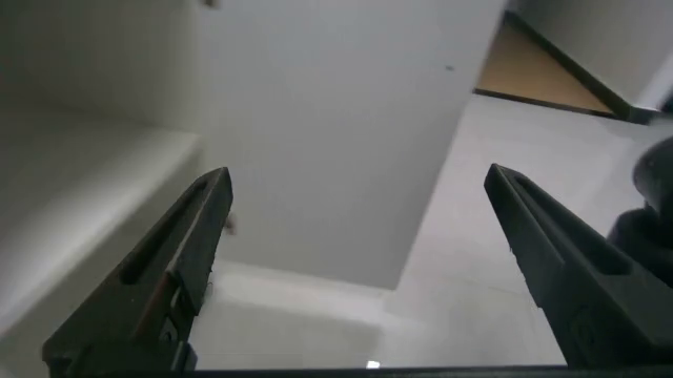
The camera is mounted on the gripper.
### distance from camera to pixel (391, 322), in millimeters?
773 millimeters

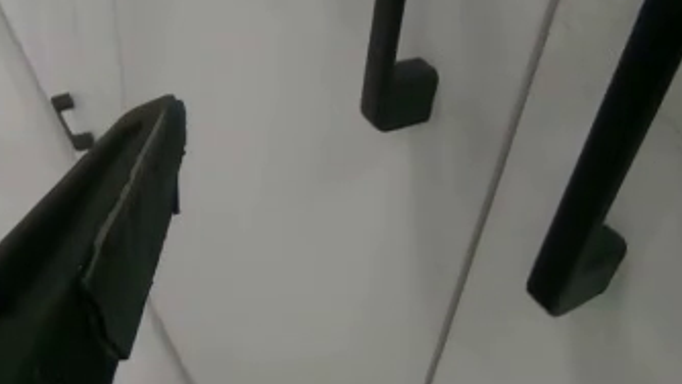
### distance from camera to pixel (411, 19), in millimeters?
215 millimeters

